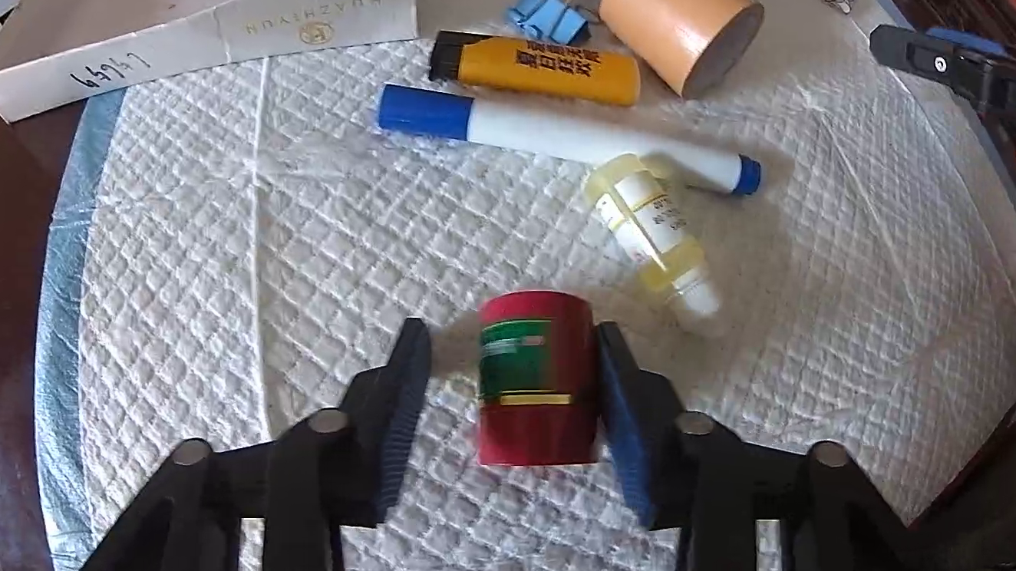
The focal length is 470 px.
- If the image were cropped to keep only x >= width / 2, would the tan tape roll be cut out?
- no
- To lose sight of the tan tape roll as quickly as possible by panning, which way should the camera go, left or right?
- left
